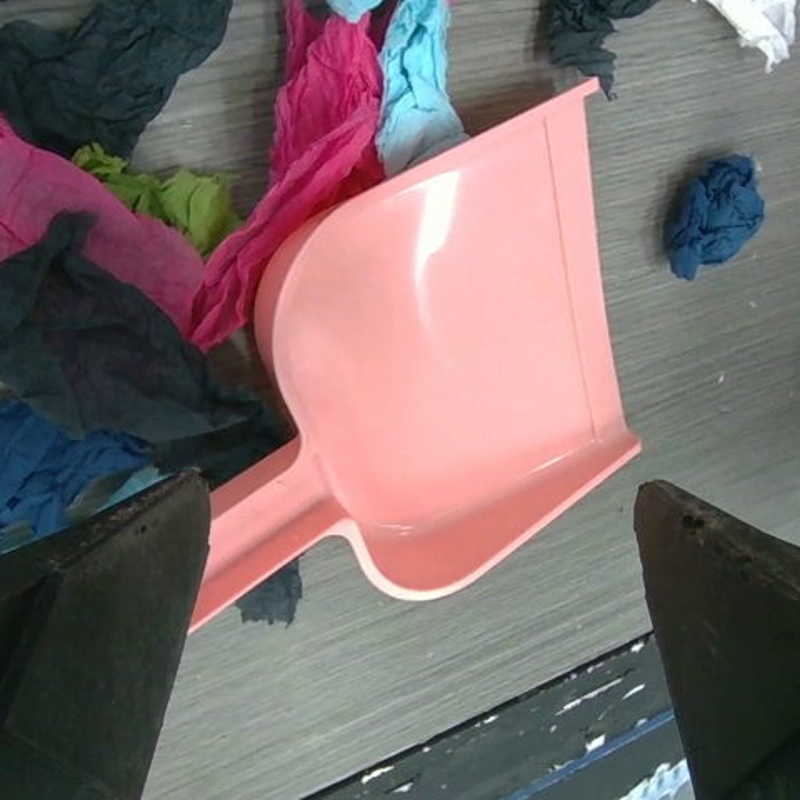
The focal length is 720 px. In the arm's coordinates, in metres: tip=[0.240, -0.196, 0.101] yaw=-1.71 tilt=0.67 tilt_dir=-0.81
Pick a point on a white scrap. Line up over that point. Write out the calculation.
White scrap: pixel (767, 40)
Going straight down, the gripper lands at: (309, 382)
Offset right in the picture ~ 0.160 m
Offset up in the picture ~ 0.098 m
Picture right, in the arm's axes = (cos(yaw), sin(yaw)) = (cos(-1.71), sin(-1.71)) = (-0.139, -0.990)
Picture up, in the arm's axes = (-sin(yaw), cos(yaw)) = (0.990, -0.139)
Move = offset right * picture right + offset up * picture up = 0.160 * (-0.139, -0.990) + 0.098 * (0.990, -0.139) = (0.075, -0.172) m
Goal = tip + move = (0.240, -0.196) + (0.075, -0.172) = (0.315, -0.368) m
Length of the move = sqrt(0.075**2 + (-0.172)**2) = 0.188 m
Already lined up (within 0.02 m)? 0.188 >= 0.02, so no
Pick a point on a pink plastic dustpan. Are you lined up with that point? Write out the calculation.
Pink plastic dustpan: pixel (434, 320)
Going straight down, the gripper lands at: (309, 382)
Offset right in the picture ~ 0.045 m
Offset up in the picture ~ 0.012 m
Picture right, in the arm's axes = (cos(yaw), sin(yaw)) = (cos(-1.71), sin(-1.71)) = (-0.139, -0.990)
Picture up, in the arm's axes = (-sin(yaw), cos(yaw)) = (0.990, -0.139)
Move = offset right * picture right + offset up * picture up = 0.045 * (-0.139, -0.990) + 0.012 * (0.990, -0.139) = (0.006, -0.046) m
Goal = tip + move = (0.240, -0.196) + (0.006, -0.046) = (0.246, -0.242) m
Length of the move = sqrt(0.006**2 + (-0.046)**2) = 0.046 m
Lined up (within 0.02 m)? 0.046 >= 0.02, so no
